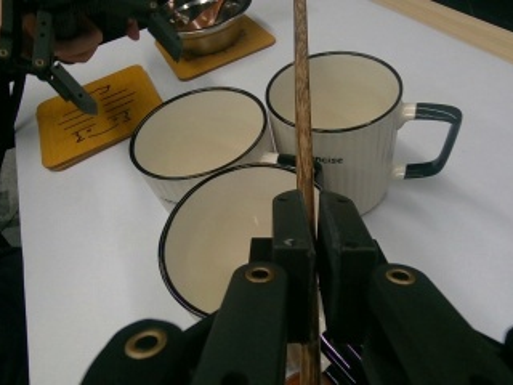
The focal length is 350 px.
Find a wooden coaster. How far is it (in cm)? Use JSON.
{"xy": [79, 133], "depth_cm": 38.9}
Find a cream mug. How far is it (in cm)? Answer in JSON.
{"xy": [361, 113], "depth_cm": 26.7}
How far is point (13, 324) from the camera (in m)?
0.333
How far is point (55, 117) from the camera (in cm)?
41.7
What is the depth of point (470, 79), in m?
0.357
